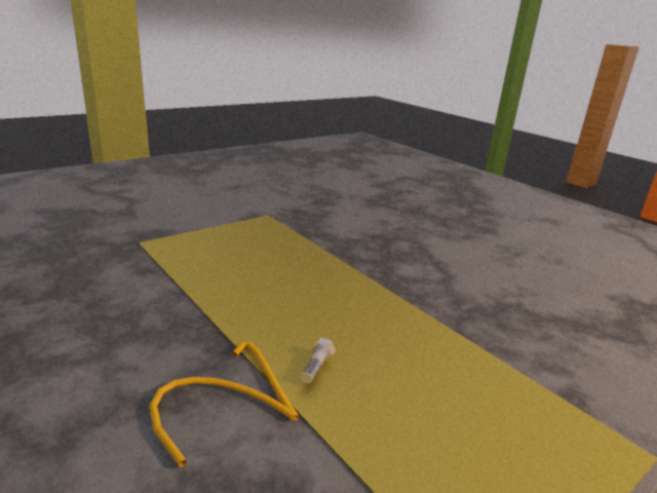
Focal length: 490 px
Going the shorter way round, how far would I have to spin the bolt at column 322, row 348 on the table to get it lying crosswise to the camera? 70°.
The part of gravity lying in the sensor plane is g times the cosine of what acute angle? 26°.
